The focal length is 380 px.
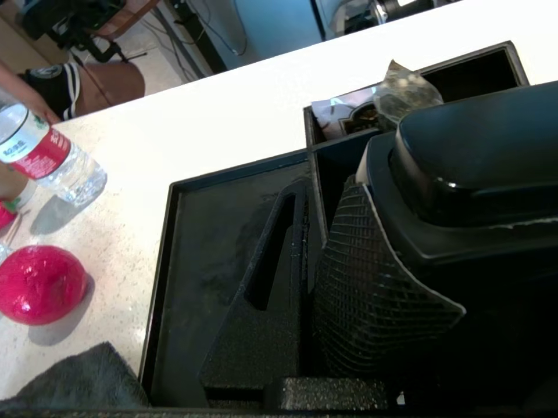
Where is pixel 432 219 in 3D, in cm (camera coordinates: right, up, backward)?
(2.3, -0.2, -5.5)

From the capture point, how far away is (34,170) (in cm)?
45.6

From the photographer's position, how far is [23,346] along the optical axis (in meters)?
0.423

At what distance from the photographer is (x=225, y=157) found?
0.460m

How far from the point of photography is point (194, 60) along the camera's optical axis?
4.872ft

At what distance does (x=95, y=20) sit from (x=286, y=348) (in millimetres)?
1111

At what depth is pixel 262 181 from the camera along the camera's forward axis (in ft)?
1.354

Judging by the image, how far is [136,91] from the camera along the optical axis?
134.1cm

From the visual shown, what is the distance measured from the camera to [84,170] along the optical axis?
49.5cm

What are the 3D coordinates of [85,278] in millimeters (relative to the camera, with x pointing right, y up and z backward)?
(-206, -74, -417)

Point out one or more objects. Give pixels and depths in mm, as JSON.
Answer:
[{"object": "tea bag", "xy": [404, 96], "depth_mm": 254}, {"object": "red fruit", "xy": [38, 285], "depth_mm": 376}, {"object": "black tray", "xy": [219, 244], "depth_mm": 392}]

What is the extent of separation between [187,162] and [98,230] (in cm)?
13.6

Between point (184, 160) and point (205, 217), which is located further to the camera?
point (184, 160)

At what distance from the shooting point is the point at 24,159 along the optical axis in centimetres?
44.3

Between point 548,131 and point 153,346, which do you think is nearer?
point 548,131

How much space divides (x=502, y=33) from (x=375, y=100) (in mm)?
256

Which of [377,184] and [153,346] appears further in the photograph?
[153,346]
